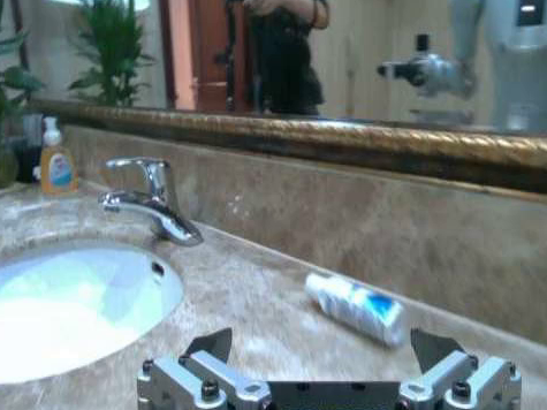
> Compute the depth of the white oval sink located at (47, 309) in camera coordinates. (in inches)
The depth is 23 in.
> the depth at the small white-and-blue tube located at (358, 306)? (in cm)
It's 44 cm away.
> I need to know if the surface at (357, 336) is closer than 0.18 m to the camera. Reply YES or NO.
NO.
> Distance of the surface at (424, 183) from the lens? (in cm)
Estimated at 47 cm.
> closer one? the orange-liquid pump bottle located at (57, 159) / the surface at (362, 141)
That would be the surface at (362, 141).
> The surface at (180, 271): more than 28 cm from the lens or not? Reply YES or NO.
YES.
